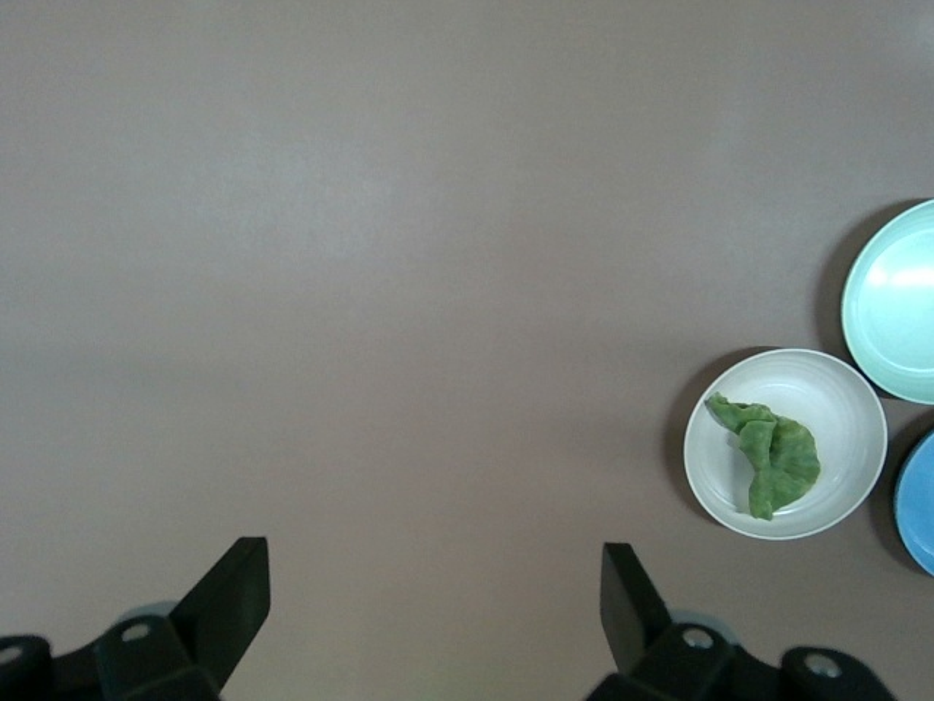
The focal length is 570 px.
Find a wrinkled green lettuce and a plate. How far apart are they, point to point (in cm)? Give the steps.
Wrinkled green lettuce: at (780, 449), depth ≈ 56.1 cm
Plate: at (812, 387), depth ≈ 56.6 cm
Offset across the image ≈ 7.0 cm
Depth offset = 56.6 − 56.1 = 0.5 cm
Distance = √(offset across the image² + depth offset²) = √(7.0² + 0.5²) = 7.0 cm
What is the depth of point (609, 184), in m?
0.55
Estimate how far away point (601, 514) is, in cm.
60.7
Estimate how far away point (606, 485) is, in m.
0.60
